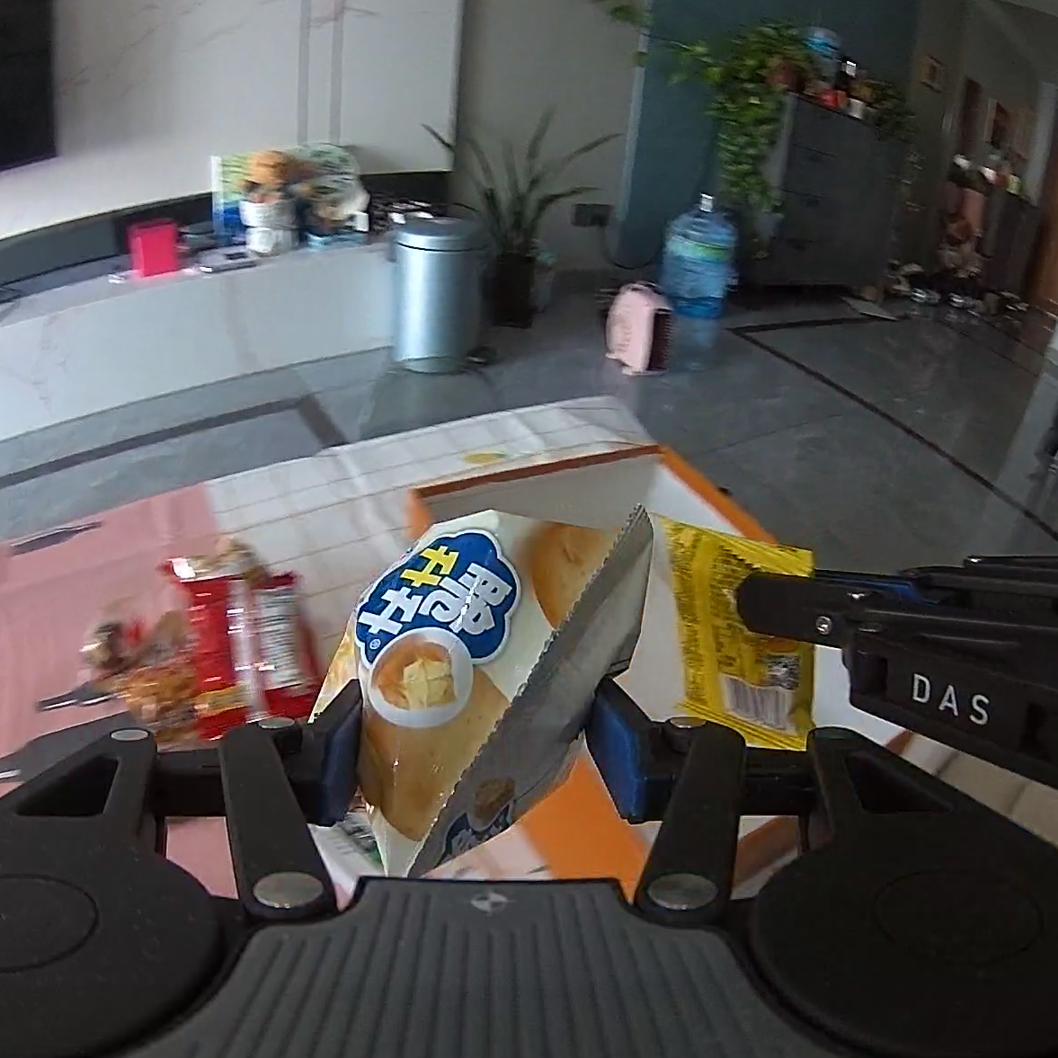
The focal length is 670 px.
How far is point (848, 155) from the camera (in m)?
2.338
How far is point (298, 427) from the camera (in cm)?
154.1
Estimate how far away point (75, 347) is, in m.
1.424
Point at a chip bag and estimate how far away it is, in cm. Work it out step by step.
Position in the image: (483, 647)
Endpoints: (360, 602), (580, 730)
Span in the image = √((580 - 360)² + (730 - 602)²) = 255 px
Actual span ≈ 5.3 cm
Distance = focal length × actual span / span in the image = 670 × 5.3 / 255 = 13.9 cm
